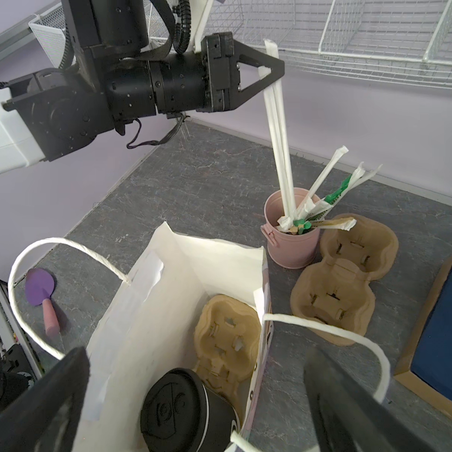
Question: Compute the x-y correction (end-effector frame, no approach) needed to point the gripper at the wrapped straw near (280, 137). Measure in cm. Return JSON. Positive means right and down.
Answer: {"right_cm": 11.8, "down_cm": -2.4}

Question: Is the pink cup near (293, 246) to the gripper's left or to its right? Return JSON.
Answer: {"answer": "right"}

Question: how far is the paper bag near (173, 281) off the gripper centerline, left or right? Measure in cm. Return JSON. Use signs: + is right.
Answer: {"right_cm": -2.4}

